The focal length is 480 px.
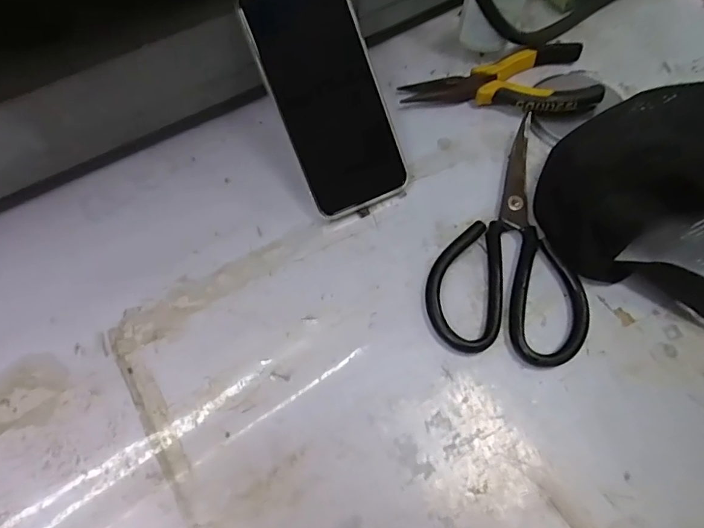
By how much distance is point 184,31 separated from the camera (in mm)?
314

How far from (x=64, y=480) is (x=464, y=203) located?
32.6 centimetres

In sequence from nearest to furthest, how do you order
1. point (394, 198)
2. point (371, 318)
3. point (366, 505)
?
point (366, 505) < point (371, 318) < point (394, 198)

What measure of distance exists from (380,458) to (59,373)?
0.707 ft

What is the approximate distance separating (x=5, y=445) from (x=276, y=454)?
0.17 meters

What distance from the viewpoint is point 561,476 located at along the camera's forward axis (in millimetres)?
286

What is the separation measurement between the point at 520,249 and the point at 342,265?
0.13 m

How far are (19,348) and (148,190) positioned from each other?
0.466 ft

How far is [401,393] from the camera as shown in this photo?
1.007ft

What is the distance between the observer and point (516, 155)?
1.232 feet

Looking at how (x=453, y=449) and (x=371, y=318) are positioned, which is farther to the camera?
(x=371, y=318)

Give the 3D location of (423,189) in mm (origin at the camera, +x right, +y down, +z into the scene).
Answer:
(55, -58, 371)

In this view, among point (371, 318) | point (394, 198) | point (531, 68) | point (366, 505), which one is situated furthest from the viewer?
point (531, 68)

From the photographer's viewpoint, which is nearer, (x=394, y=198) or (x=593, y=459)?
(x=593, y=459)

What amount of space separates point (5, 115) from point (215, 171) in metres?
0.14

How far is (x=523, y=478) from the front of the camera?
11.25 inches

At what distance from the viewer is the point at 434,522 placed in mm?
276

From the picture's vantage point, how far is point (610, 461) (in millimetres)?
291

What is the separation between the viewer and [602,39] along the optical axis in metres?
0.43

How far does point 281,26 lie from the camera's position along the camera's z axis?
1.057 ft

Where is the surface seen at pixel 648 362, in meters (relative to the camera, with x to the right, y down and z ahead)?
(0.194, 0.065, 0.319)

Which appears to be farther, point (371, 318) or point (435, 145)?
point (435, 145)

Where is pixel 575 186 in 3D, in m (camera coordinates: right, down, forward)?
(0.149, -0.051, 0.324)
